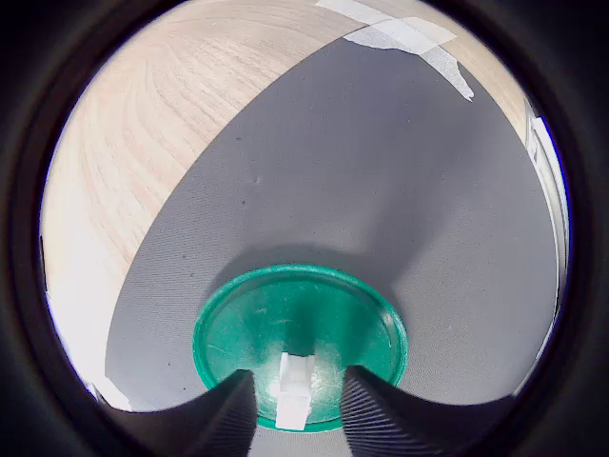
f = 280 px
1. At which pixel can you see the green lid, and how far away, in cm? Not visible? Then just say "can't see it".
300,342, 9.3 cm
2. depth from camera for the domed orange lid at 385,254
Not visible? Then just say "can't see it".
can't see it
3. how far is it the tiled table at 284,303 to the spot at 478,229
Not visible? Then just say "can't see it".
can't see it
